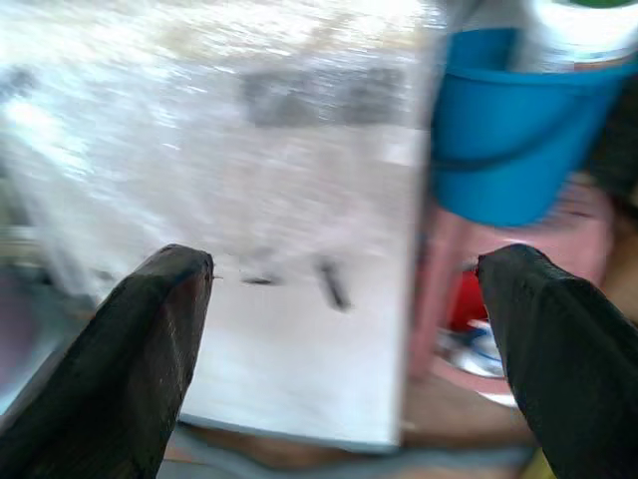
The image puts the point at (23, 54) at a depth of 0.367 m.
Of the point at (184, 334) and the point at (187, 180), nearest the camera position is the point at (184, 334).
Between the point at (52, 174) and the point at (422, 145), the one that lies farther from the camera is the point at (52, 174).
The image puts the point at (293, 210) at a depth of 0.409 m.
